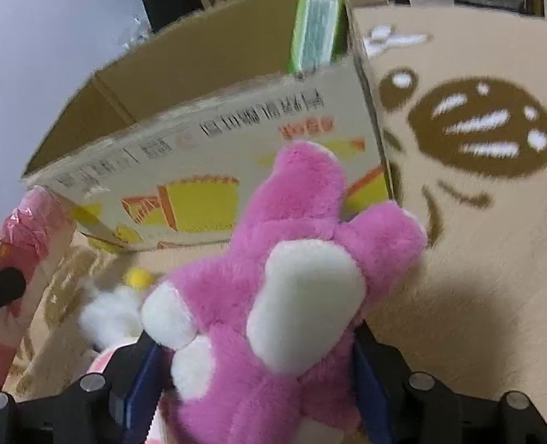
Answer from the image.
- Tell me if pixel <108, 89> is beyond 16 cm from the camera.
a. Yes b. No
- a. Yes
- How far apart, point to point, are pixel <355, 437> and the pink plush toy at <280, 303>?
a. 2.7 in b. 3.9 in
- b. 3.9 in
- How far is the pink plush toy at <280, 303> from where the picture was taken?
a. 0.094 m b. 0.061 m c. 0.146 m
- a. 0.094 m
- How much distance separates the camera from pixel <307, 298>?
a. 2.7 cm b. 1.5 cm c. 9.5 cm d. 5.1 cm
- c. 9.5 cm
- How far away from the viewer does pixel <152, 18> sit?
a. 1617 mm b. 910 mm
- b. 910 mm
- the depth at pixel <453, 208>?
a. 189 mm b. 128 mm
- a. 189 mm
